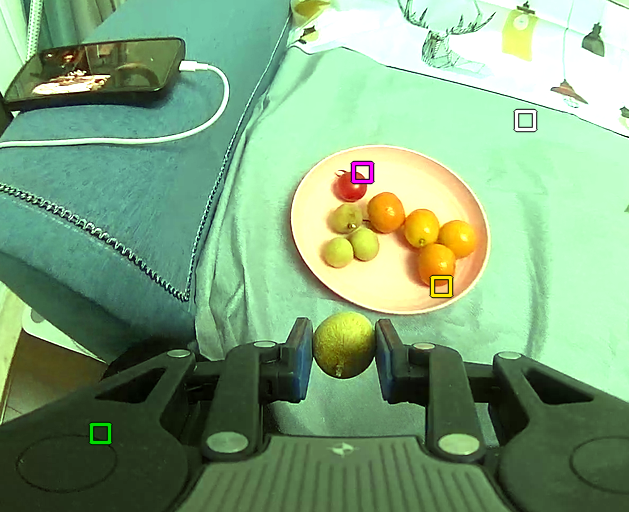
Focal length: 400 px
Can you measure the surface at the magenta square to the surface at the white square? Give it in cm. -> 29.5 cm
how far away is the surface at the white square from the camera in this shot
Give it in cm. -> 50.4 cm
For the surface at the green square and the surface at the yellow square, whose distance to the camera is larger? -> The surface at the yellow square
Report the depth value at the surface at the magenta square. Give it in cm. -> 42.3 cm
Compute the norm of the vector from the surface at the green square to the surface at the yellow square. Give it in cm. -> 34.1 cm
